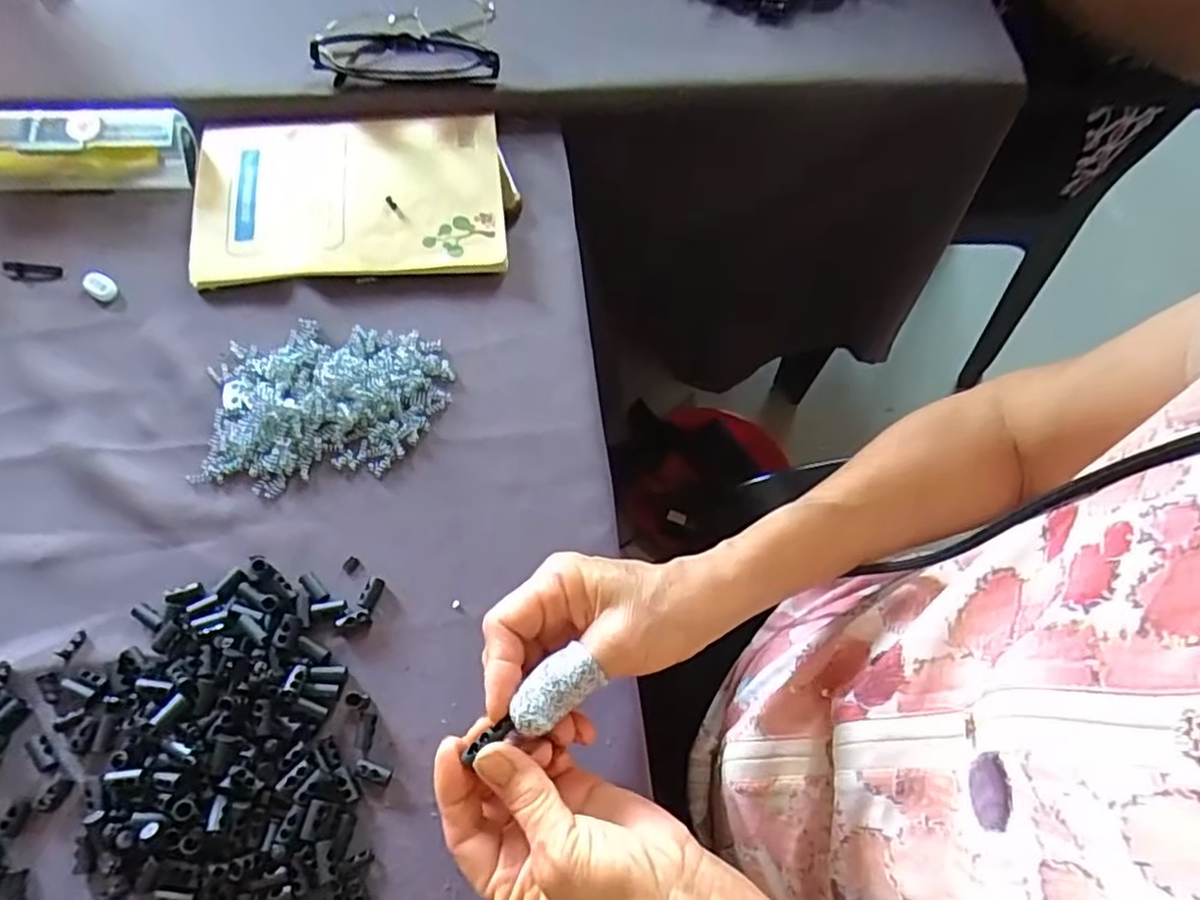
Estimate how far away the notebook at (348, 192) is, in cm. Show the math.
Endpoints: (192, 209), (503, 188)
True size: about 21.4 cm
Apparent size = sqrt((503 - 192)^2 + (209 - 188)^2) = 312 px
Focal length: about 660 px
Depth = focal length * true size / apparent size = 660 * 21.4 / 312 = 45.3 cm
